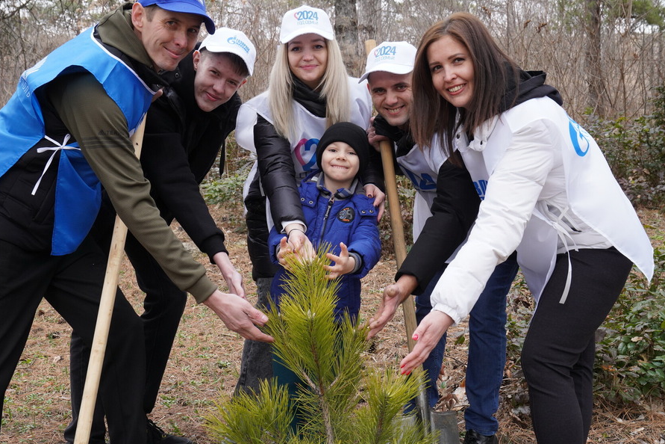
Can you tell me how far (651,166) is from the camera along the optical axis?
22.3 feet

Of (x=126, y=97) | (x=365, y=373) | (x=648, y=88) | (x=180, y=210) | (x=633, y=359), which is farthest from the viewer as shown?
(x=648, y=88)

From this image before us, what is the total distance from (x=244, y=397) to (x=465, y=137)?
119 centimetres

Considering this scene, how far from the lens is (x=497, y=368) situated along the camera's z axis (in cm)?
280

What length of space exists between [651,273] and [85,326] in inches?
78.5

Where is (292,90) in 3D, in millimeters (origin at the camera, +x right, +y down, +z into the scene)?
(-181, -591, 2775)

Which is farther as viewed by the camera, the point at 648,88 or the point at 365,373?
the point at 648,88

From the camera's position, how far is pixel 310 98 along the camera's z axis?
9.12 feet

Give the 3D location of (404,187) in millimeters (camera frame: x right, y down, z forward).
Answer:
(739, -356, 6390)

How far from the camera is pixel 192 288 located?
2.16 metres

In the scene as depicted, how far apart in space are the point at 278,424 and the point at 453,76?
1264 mm

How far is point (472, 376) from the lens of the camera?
2.81 m

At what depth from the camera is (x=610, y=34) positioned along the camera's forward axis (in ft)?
28.0

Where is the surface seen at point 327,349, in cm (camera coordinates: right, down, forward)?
(-1, 35, 171)

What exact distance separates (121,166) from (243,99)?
24.4 ft

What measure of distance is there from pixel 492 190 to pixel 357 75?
5716mm

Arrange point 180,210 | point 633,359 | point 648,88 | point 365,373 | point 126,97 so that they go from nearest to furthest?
point 365,373
point 126,97
point 180,210
point 633,359
point 648,88

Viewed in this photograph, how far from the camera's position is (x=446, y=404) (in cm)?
340

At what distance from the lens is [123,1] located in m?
8.62

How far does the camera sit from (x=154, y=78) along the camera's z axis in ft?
7.34

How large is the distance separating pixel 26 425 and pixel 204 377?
1.09 m

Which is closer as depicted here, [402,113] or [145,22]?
[145,22]

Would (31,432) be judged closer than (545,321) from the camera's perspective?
No
